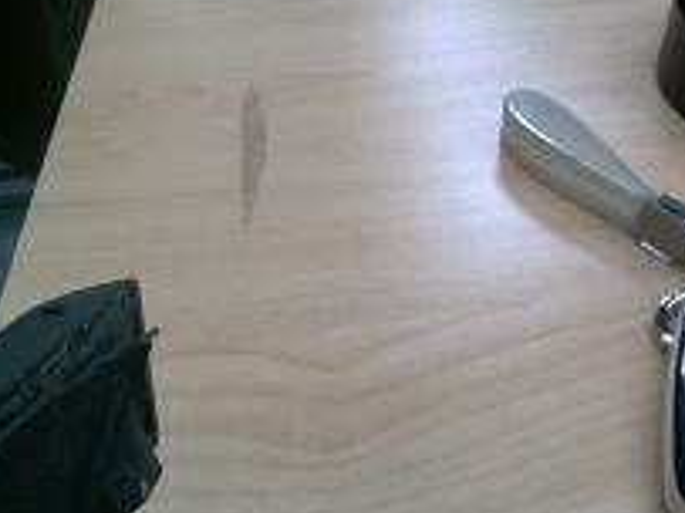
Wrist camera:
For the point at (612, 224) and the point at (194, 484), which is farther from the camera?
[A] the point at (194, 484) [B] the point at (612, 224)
[B] the point at (612, 224)
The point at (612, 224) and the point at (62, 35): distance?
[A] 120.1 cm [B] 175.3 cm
[A] 120.1 cm
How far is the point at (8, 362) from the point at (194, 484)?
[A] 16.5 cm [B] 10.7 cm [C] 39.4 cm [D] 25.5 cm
[B] 10.7 cm
